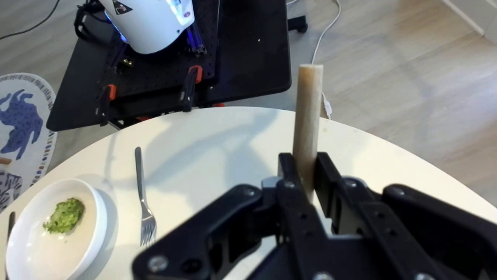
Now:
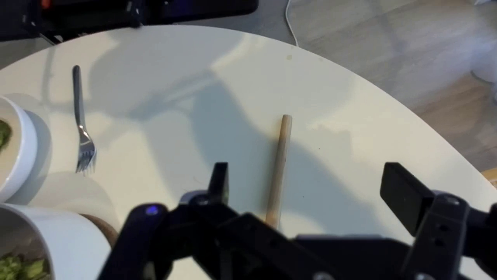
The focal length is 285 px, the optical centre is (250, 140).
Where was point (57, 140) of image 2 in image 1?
[122, 214]
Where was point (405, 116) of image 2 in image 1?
[442, 181]
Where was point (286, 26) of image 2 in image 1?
hidden
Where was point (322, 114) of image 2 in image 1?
hidden
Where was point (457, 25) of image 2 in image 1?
[484, 67]
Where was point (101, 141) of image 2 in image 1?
[161, 214]
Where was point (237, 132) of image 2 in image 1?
hidden
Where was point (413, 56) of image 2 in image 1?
[443, 100]
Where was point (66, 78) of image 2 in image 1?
[129, 158]
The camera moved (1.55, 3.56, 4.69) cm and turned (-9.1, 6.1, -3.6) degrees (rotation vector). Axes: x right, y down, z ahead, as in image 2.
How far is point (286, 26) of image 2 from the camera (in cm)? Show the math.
Match in image 1: hidden, so can't triangulate
Depth ≈ 135.5 cm
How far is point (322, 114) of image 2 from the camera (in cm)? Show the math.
Match in image 1: hidden, so can't triangulate
Depth ≈ 37.6 cm
